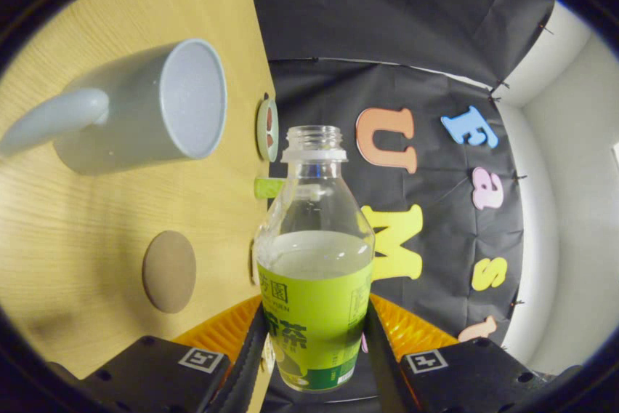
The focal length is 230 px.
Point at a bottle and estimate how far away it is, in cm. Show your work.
Location: (314, 238)
Edge pixels: (255, 259), (373, 259)
Size in pixels = 373 - 255 = 118 px
Actual size: about 5.5 cm
Depth = focal length * actual size / size in pixels = 230 * 5.5 / 118 = 10.7 cm
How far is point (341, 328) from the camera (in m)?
0.100
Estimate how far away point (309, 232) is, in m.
0.100
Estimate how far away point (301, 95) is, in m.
0.886
